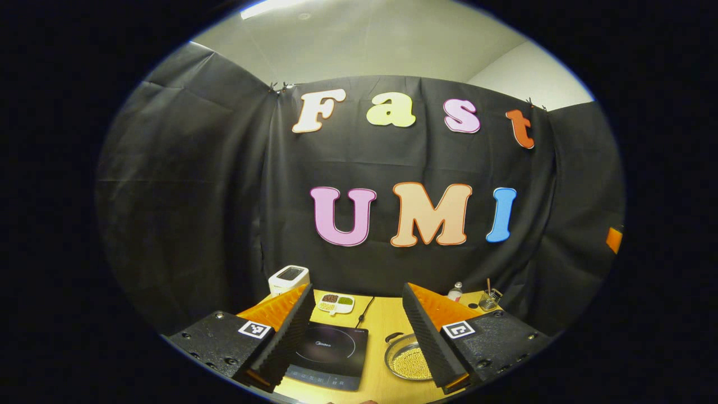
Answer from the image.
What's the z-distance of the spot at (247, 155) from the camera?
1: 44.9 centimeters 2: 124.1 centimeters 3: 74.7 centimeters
3
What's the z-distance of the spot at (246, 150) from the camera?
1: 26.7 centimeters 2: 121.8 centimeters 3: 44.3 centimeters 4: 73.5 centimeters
4
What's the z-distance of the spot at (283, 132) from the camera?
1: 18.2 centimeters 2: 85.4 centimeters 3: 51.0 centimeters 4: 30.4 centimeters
2
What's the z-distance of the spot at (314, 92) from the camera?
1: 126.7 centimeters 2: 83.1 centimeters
2
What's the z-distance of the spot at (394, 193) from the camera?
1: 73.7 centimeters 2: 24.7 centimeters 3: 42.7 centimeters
1
